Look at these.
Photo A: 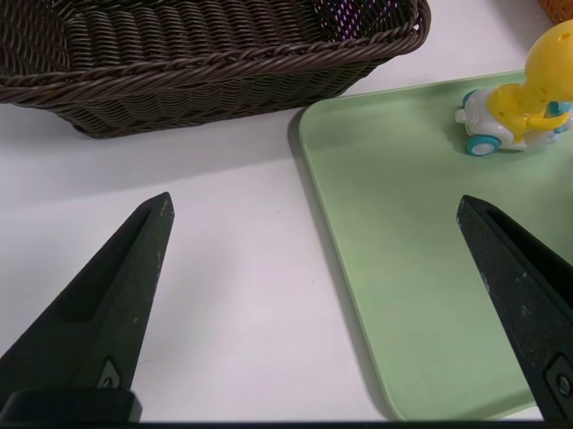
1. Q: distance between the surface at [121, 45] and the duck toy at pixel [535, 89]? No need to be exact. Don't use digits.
Thirty-four centimetres.
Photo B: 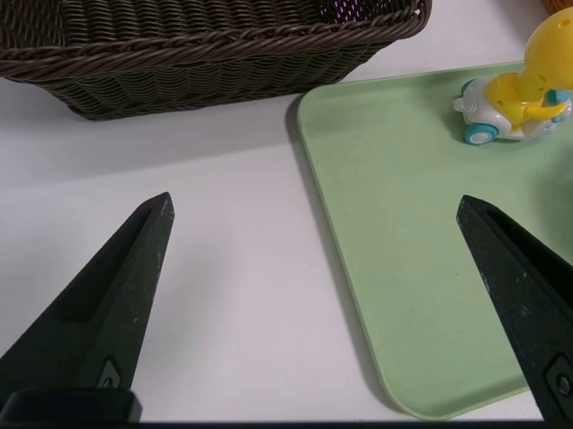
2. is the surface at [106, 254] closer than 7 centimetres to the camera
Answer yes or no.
No.
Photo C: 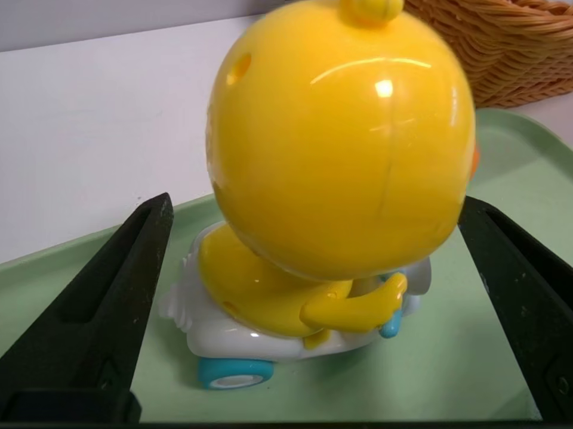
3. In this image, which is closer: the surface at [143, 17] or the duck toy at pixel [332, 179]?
The duck toy at pixel [332, 179].
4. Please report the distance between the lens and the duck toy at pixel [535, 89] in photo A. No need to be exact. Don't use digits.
Twenty-eight centimetres.
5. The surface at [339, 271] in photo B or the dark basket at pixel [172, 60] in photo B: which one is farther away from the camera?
The surface at [339, 271] in photo B.
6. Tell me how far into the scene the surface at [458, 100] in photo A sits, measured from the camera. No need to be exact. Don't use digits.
Thirty-seven centimetres.
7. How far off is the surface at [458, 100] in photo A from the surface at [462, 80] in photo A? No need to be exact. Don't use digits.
Two centimetres.
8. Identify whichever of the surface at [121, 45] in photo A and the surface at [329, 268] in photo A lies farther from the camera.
The surface at [121, 45] in photo A.
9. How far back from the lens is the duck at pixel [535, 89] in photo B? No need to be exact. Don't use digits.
Twenty-nine centimetres.
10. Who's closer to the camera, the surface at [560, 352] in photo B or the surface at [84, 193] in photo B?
The surface at [560, 352] in photo B.
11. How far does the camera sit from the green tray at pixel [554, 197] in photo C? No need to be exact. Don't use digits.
Twenty-one centimetres.
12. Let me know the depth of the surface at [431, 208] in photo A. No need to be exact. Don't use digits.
Thirty-two centimetres.
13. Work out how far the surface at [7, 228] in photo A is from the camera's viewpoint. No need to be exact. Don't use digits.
Twenty-eight centimetres.
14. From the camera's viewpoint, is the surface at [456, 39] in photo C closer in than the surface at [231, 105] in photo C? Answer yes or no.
No.
